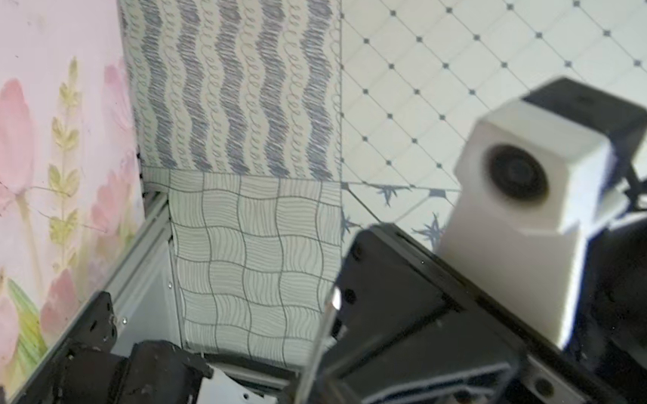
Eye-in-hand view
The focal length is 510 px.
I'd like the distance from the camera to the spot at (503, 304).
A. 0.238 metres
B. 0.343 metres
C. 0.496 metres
A
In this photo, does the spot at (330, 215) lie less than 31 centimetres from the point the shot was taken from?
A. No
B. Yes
A
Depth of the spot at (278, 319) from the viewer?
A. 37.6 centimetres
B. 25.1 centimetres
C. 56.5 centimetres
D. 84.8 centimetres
D
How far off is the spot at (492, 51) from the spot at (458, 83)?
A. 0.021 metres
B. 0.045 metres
B
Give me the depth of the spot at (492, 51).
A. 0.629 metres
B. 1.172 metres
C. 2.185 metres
A
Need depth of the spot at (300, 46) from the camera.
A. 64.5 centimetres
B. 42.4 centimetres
A
